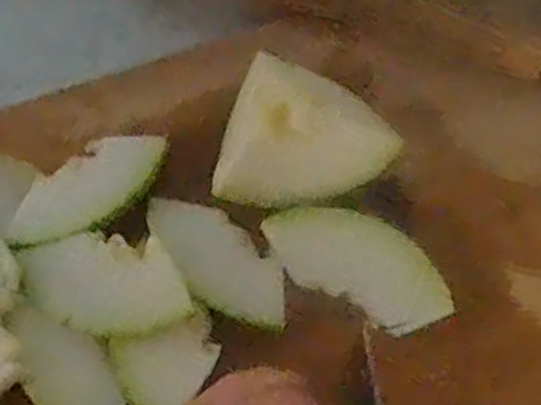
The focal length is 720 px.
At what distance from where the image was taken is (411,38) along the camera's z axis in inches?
23.72

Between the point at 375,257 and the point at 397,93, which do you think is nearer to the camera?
the point at 375,257

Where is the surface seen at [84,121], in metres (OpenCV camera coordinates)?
(-0.147, -0.064, 0.571)

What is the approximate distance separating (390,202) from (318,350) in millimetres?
128

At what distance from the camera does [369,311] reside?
1.621 ft

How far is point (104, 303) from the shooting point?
18.92 inches

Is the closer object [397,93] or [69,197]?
[69,197]

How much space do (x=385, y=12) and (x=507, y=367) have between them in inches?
12.22

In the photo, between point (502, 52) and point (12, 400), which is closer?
point (12, 400)

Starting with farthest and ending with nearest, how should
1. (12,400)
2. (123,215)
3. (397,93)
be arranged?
(397,93), (123,215), (12,400)

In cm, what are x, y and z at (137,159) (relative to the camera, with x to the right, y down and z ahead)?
(-10.0, -3.3, 54.2)

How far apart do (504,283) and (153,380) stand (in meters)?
0.251

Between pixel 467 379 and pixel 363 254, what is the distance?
0.108 m

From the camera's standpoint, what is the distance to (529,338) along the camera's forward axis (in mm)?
484

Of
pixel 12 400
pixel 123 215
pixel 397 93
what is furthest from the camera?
pixel 397 93

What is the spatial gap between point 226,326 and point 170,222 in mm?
89

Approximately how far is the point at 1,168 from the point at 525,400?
407 millimetres

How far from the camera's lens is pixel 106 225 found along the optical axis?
51.0cm

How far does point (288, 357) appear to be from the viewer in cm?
47.2

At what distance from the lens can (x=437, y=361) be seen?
1.571ft

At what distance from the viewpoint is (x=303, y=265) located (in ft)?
1.672

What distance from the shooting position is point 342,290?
502 millimetres

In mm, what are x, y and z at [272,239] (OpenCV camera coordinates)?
(1, 27, 517)
